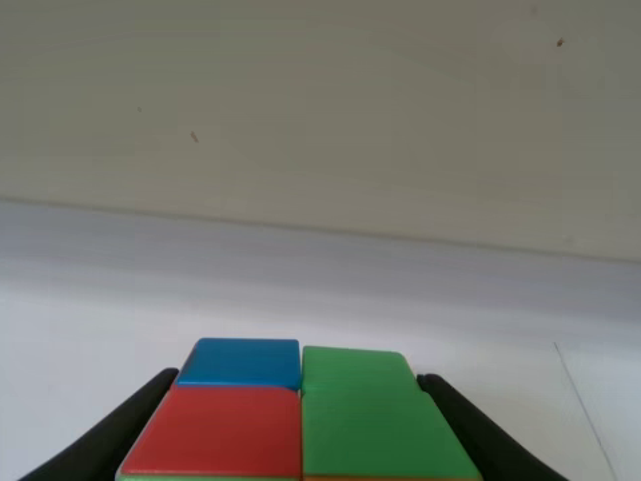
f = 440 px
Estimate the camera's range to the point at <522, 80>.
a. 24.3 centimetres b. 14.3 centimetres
a

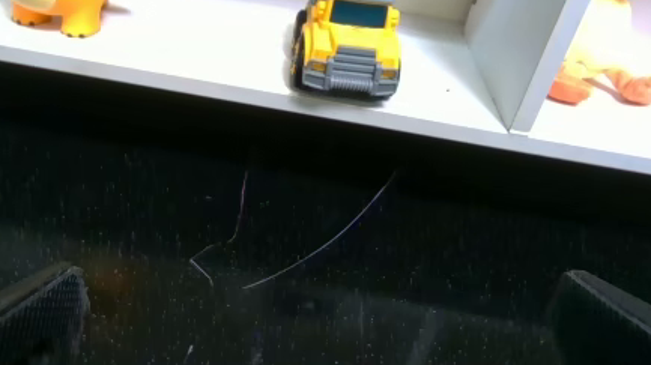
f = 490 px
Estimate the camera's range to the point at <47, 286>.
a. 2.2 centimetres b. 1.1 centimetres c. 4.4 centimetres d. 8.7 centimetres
d

